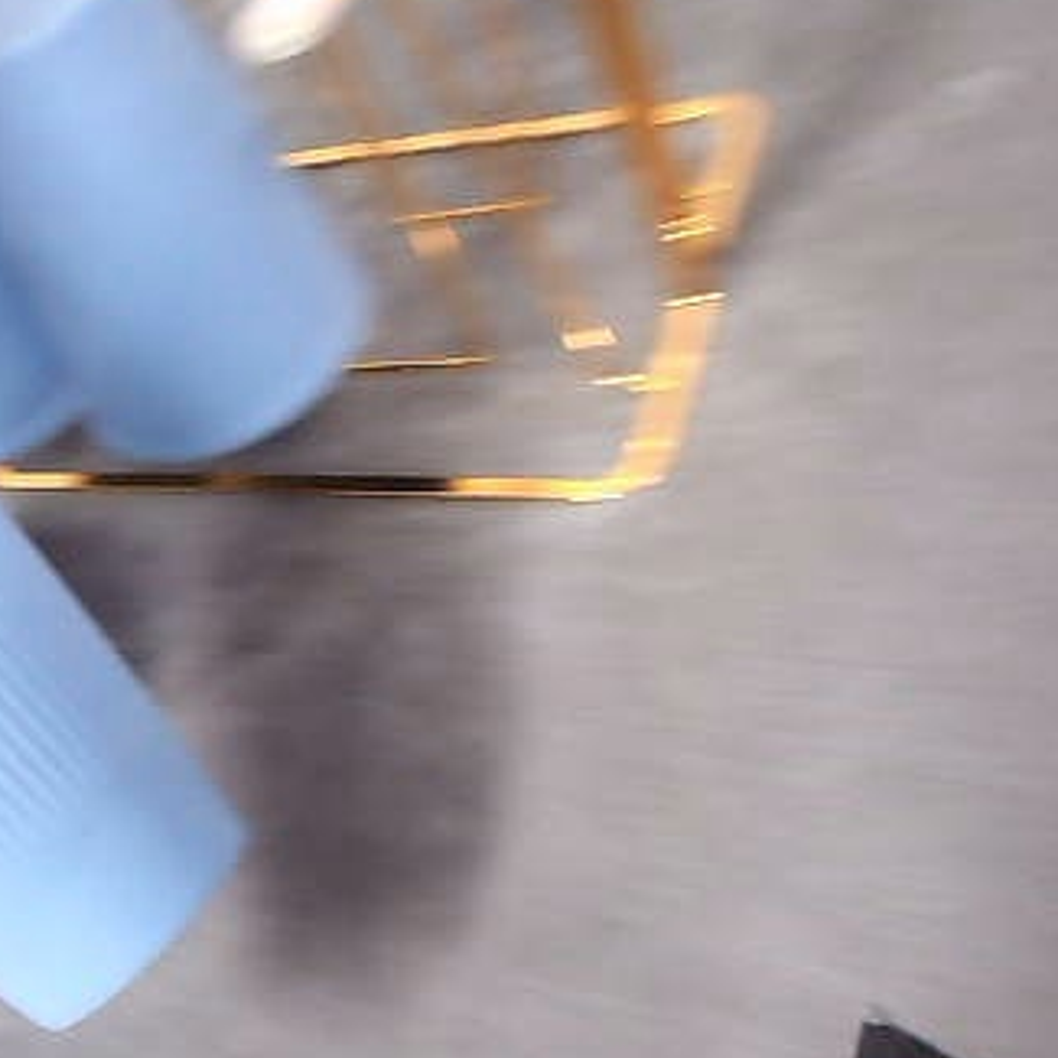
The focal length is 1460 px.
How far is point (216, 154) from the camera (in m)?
0.333
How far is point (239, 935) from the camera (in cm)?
36.1
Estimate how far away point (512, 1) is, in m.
0.469
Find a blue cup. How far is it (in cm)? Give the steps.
Location: (183, 262)
Edge pixels: (11, 249), (262, 119)
Apparent size = √((262 − 11)² + (249 − 119)²) = 283 px
Physical size ≈ 6.6 cm
Depth = focal length × physical size / apparent size = 1460 × 6.6 / 283 = 34.0 cm
